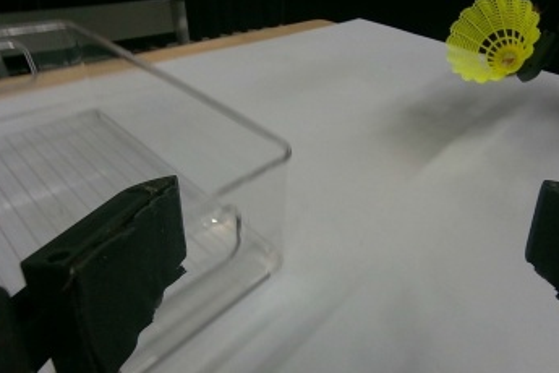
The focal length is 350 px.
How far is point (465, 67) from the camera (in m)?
0.268
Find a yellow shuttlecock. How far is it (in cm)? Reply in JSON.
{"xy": [493, 38], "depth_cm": 25.7}
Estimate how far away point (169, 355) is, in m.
0.155
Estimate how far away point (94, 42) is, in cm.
26.3
